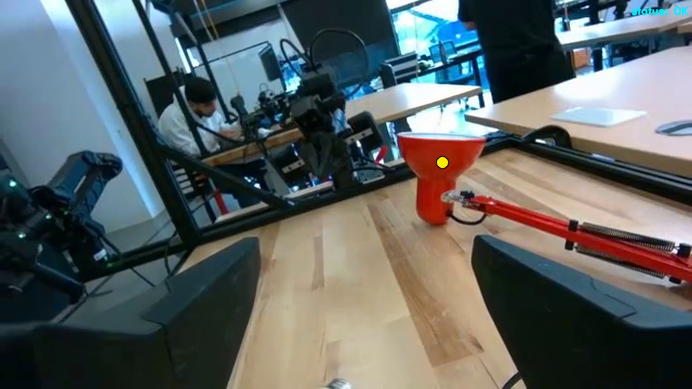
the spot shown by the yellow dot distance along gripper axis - 35.1 cm
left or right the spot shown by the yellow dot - Right
